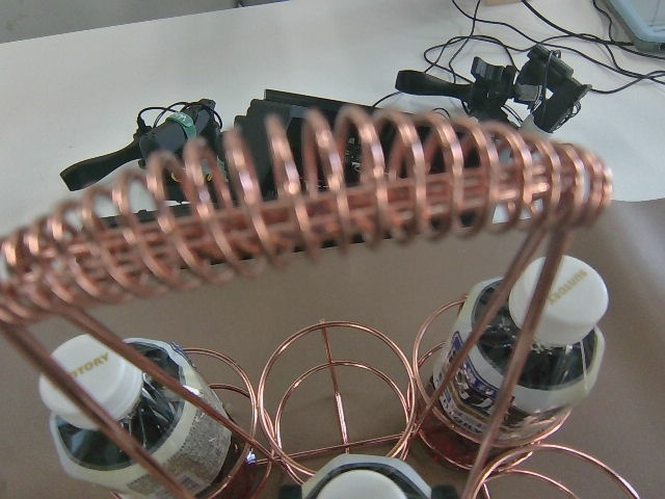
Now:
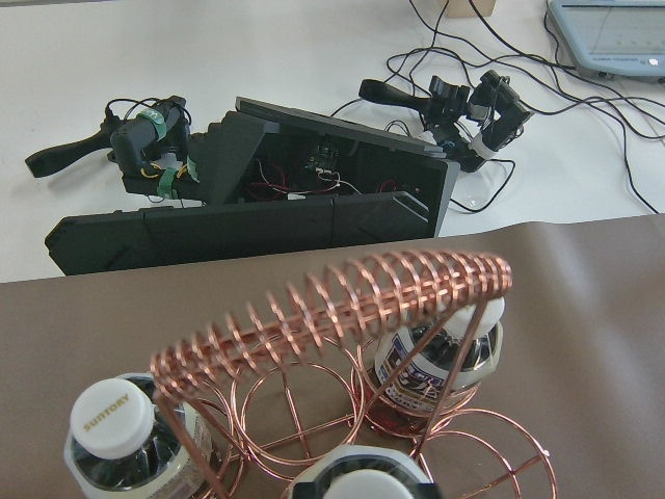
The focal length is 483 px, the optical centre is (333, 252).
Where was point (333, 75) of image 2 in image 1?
[367, 71]
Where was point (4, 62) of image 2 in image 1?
[44, 85]
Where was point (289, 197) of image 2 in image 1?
hidden
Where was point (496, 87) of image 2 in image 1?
[545, 62]
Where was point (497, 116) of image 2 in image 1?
[549, 95]
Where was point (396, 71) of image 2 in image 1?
[434, 62]
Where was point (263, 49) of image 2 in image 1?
[295, 52]
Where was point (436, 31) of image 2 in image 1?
[475, 19]
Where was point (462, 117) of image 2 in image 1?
[510, 101]
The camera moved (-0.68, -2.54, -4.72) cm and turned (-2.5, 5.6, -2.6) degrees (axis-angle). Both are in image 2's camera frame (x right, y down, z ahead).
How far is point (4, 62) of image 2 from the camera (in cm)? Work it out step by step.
In image 1: (44, 85)
Lens distortion: small
Corrected for the turn = (44, 85) rotated by (2.5, -5.6, 2.6) degrees = (-21, 34)
Disparity in y = 34 - 62 = -28 px
Pixels from centre = 34 - 252 = -218 px
Depth = (focal length * move down - pixels from centre * move ahead) / disparity = (483 * (-2.54) - (-218) * (-4.72)) / (-28) = (-1226.82 - 1028.96) / (-28) = -2255.78 / (-28) = 80.6 cm
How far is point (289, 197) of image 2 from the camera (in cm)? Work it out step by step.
In image 1: hidden, so can't triangulate
Depth by eye ≈ 57.0 cm
